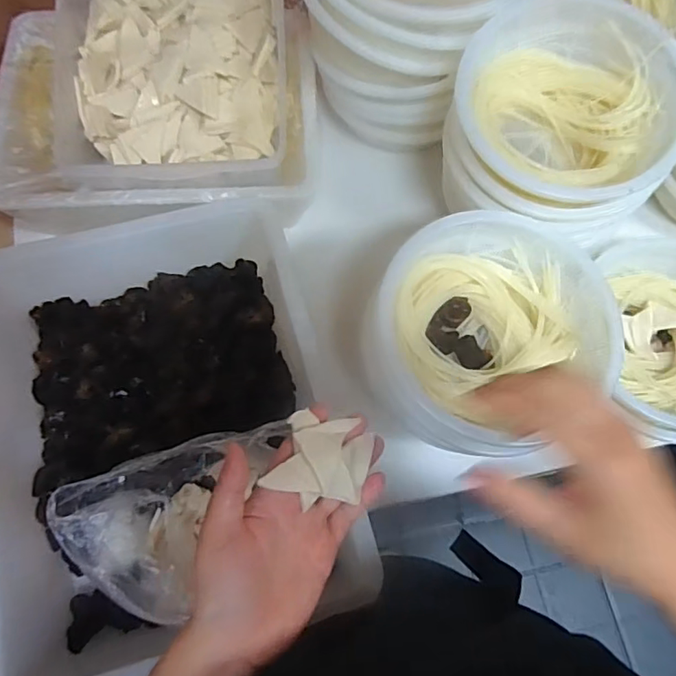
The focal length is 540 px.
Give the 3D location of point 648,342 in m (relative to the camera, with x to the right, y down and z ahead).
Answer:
(0.297, 0.005, 0.517)

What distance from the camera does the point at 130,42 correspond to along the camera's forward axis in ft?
1.708

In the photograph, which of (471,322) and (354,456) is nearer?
(354,456)

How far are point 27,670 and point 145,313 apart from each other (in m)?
0.292

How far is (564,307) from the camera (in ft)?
1.487

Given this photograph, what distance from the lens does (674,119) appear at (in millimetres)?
441

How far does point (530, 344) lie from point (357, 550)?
214 mm

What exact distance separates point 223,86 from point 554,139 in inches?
12.39

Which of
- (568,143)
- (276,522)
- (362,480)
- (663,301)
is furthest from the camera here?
(663,301)

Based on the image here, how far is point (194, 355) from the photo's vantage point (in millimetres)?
502

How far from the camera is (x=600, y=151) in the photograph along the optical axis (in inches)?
18.02

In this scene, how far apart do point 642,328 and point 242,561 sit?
434mm

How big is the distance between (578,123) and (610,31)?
74mm

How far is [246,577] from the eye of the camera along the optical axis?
0.943 ft

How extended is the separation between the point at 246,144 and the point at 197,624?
16.89 inches

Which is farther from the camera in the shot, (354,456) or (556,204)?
(556,204)

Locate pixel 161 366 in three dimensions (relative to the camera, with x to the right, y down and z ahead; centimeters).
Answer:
(-16.4, 2.6, 50.2)

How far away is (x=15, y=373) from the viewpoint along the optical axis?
0.466 m

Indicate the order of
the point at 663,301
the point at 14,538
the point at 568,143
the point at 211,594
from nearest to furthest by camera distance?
the point at 211,594, the point at 14,538, the point at 568,143, the point at 663,301

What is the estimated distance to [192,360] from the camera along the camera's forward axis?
1.645 ft

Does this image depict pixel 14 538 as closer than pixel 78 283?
Yes

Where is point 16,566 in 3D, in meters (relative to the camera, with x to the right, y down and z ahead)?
(-0.237, 0.169, 0.398)

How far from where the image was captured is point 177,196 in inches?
19.55
